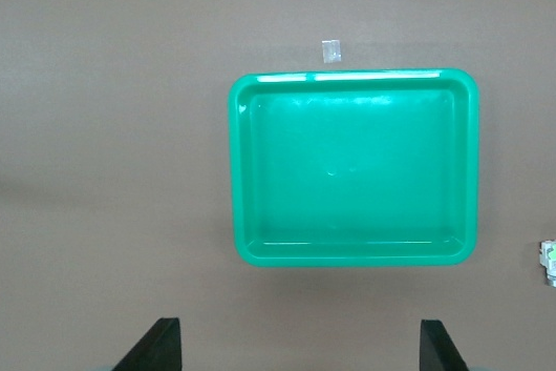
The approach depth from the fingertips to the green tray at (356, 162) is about 0.416 m.
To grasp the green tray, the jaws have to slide right.
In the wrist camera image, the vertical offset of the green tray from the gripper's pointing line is 0.043 m up.
